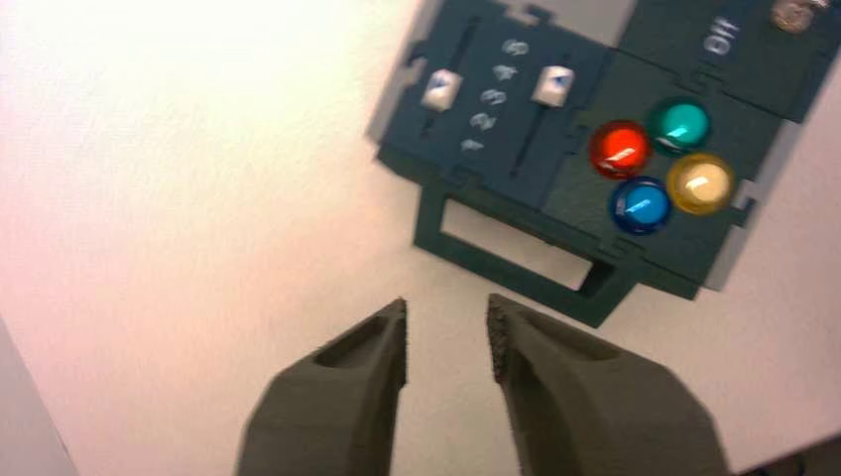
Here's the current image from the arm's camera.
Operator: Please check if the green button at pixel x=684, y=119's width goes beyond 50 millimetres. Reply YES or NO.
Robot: NO
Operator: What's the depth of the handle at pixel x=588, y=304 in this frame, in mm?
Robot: About 245 millimetres
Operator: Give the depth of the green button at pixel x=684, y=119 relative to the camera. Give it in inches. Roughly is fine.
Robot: About 9 inches
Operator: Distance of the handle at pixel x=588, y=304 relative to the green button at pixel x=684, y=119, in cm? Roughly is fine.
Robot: About 11 centimetres
